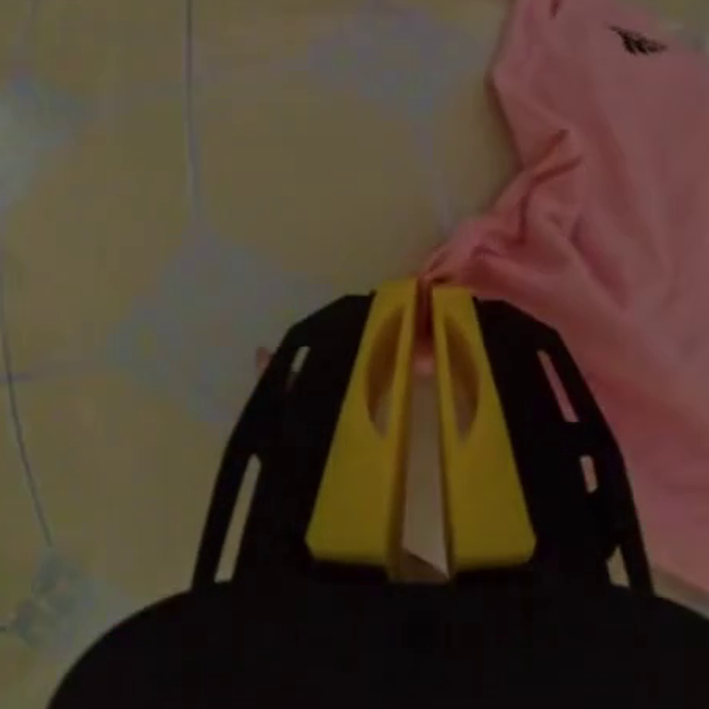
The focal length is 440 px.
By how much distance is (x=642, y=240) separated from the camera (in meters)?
0.20

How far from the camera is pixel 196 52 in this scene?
0.21 m

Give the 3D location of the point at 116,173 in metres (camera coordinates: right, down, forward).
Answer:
(-0.130, -0.090, 0.208)

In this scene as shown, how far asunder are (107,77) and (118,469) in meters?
0.21

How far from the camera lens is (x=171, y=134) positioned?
211mm

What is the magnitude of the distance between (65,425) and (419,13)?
0.31 m

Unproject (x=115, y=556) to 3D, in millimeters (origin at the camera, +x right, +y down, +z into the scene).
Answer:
(-122, 102, 198)

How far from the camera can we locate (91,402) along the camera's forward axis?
202mm

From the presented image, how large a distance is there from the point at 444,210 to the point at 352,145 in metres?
0.06

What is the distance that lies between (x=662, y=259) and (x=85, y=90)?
0.35m

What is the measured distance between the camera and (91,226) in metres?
0.21

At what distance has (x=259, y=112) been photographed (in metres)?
0.21

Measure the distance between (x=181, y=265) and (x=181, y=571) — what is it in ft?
0.48

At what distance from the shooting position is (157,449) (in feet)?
0.67

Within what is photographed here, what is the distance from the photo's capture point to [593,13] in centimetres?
22.5

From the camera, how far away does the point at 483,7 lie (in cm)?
22.5

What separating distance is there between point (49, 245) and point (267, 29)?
174 mm

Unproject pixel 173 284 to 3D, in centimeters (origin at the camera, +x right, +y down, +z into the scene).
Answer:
(-8.9, -3.1, 20.7)
